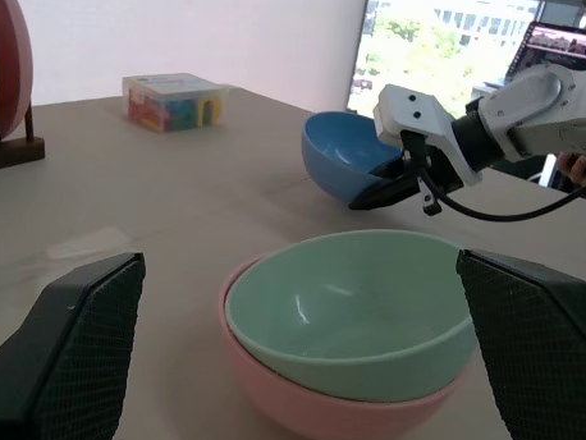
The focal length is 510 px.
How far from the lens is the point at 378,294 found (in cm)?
31.4

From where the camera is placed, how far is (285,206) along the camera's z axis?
1.666 ft

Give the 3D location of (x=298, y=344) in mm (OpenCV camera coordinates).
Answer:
(3, 74, 301)

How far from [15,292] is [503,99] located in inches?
15.59

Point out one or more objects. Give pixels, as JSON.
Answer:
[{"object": "window", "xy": [453, 31]}]

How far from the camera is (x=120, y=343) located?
0.085 metres

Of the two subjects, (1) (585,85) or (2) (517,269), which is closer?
(2) (517,269)

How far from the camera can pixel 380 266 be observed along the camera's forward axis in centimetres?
31.3

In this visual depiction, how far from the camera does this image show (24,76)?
1.598 feet

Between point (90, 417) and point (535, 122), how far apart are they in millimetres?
402

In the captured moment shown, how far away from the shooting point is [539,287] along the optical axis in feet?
0.253

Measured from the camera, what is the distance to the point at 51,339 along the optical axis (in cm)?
6.3

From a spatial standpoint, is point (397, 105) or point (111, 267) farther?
point (397, 105)

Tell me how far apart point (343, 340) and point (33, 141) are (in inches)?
16.91

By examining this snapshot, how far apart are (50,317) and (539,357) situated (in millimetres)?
71

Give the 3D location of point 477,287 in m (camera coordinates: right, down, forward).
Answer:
(0.035, 0.013, 0.099)

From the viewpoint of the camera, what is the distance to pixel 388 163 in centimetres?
47.5

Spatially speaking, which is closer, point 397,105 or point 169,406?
point 169,406
